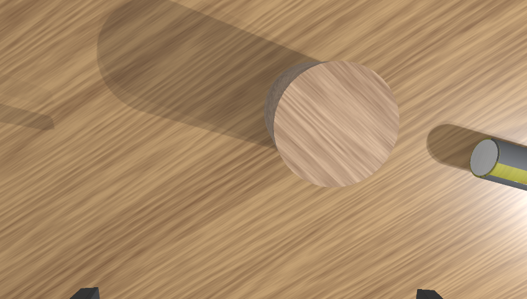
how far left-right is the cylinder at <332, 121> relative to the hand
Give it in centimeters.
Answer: 2.4 centimetres right
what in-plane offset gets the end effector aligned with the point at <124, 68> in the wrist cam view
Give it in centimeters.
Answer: 5.6 centimetres left, 5.2 centimetres up
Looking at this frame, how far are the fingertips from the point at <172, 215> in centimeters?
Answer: 8.4 centimetres
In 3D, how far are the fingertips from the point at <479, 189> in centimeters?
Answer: 13.4 centimetres
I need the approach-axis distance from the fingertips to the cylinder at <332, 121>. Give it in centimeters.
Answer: 3.7 centimetres
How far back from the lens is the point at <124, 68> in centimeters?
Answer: 16.2 centimetres
